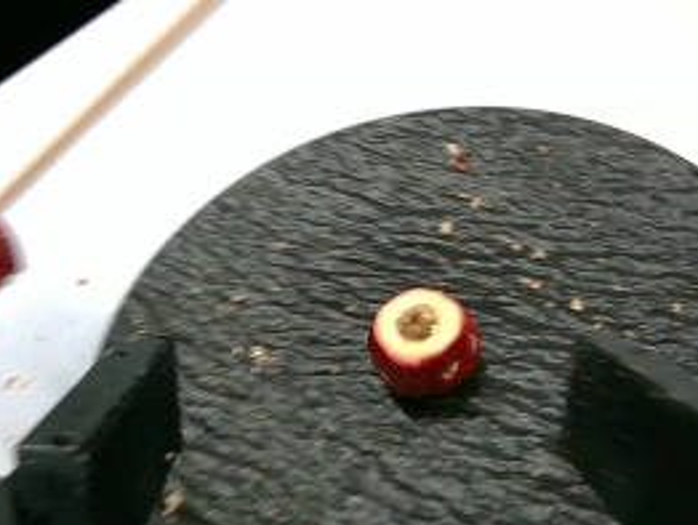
Q: I need to know whether the fruit at 424,339 is narrow enough for fingers that open to 0.6 inches. Is it? (Y/N)
A: N
Q: In screen terms, is the black plate at 384,518 up or down from the fruit at 424,339?
A: Down
